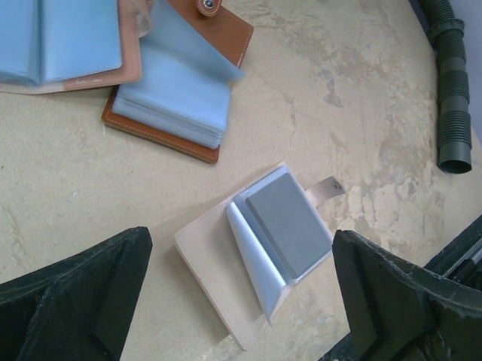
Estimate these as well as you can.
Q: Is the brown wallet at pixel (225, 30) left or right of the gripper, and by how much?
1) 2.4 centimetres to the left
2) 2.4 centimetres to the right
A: 1
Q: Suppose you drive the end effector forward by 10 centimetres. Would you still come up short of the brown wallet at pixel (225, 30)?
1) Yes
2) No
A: 1
